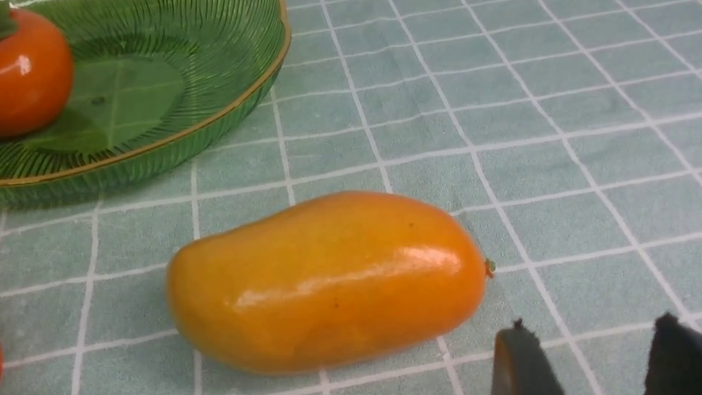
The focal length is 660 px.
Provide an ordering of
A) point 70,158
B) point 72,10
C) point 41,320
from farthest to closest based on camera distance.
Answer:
1. point 72,10
2. point 70,158
3. point 41,320

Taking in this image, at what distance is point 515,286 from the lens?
276 millimetres

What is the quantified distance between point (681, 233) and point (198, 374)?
0.21 metres

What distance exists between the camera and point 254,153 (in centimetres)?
36.0

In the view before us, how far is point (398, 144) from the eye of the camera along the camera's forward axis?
35.6cm

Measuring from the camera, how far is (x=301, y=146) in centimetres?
36.2

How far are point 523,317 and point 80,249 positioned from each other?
8.04 inches

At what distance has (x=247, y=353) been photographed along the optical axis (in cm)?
22.9

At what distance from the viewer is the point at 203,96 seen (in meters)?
0.41

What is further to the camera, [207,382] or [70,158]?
[70,158]

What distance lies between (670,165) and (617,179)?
0.089 ft

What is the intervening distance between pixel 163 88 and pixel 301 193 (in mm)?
144

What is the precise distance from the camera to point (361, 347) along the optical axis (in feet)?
0.77

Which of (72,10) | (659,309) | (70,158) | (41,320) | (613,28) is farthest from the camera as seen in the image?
(72,10)

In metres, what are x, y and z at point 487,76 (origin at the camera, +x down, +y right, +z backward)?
(-0.071, 0.080, -0.398)

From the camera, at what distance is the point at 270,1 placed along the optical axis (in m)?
0.42

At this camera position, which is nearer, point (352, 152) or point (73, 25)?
point (352, 152)

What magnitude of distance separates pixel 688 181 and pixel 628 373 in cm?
11.7

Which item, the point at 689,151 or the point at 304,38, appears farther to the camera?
the point at 304,38

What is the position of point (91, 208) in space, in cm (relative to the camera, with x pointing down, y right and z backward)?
(0.6, -13.2, -33.6)

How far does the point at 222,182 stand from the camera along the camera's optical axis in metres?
0.34

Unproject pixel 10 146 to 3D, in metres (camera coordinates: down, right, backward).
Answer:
(-0.029, -0.195, -0.379)

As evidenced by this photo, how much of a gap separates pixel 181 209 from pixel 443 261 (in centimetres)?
15.3
